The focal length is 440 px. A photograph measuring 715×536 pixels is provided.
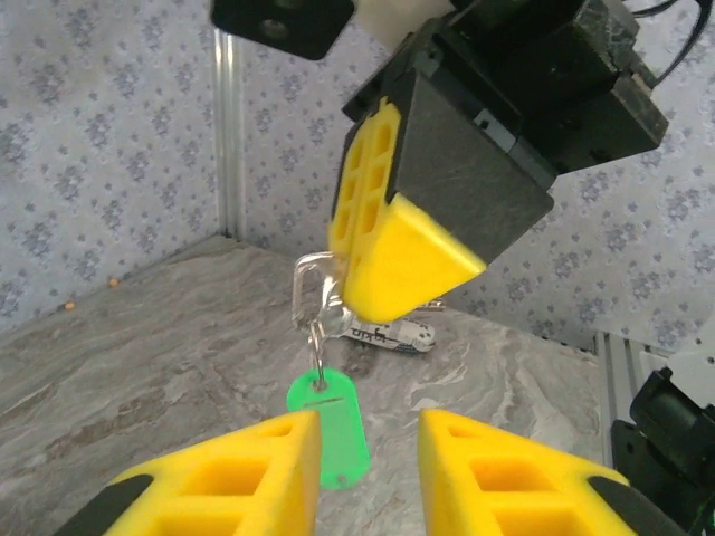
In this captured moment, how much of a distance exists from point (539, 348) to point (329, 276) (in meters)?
0.599

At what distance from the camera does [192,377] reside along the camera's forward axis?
52.8cm

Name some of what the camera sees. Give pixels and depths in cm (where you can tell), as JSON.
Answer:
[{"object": "keyring", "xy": [315, 299]}, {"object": "key", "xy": [388, 333], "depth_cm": 59.6}, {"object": "tag", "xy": [330, 429]}]

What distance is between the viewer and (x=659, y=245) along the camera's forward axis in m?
0.632

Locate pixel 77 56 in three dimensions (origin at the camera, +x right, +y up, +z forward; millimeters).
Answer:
(-377, 281, 572)

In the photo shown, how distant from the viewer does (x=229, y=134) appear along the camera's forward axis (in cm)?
84.7

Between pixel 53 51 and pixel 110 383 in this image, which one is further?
pixel 53 51

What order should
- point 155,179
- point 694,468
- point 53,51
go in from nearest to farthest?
point 694,468 → point 53,51 → point 155,179

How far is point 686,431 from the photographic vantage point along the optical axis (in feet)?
1.188

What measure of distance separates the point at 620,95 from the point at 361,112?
9.4 cm

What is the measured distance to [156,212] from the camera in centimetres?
76.5

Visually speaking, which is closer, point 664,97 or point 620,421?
point 620,421

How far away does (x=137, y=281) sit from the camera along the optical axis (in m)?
0.701

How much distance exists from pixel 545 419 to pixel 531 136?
0.477m

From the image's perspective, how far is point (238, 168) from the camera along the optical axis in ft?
2.894

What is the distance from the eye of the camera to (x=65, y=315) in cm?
60.7

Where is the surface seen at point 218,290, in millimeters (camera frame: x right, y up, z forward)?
(-232, -36, 704)

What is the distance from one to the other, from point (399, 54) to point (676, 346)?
741mm
